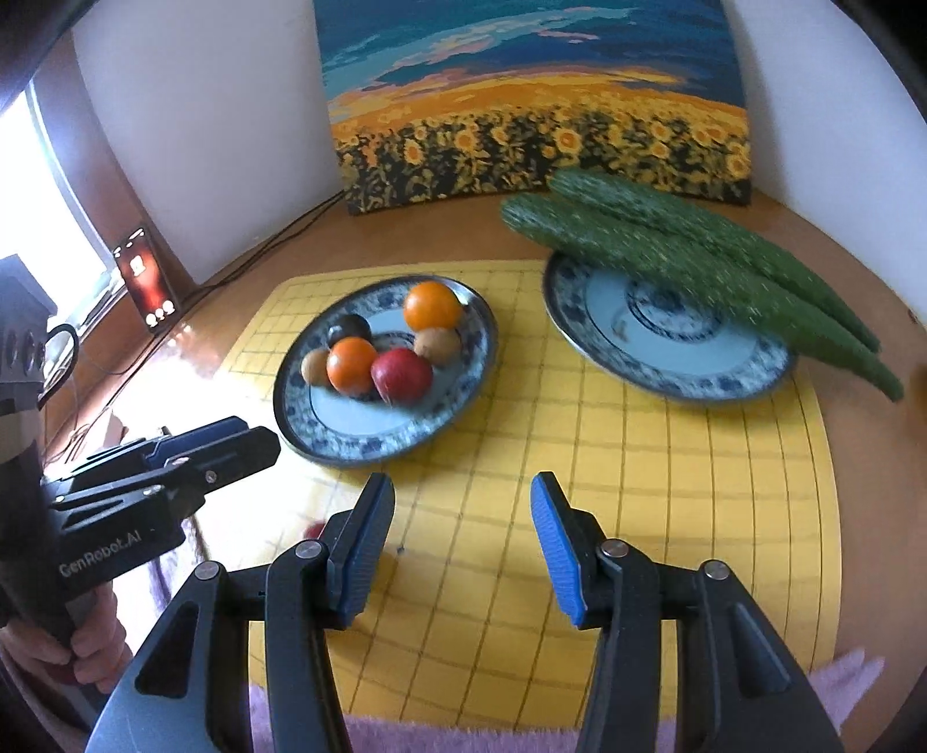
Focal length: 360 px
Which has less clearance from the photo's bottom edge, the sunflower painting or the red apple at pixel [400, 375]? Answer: the red apple
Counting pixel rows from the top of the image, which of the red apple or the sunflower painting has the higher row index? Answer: the red apple
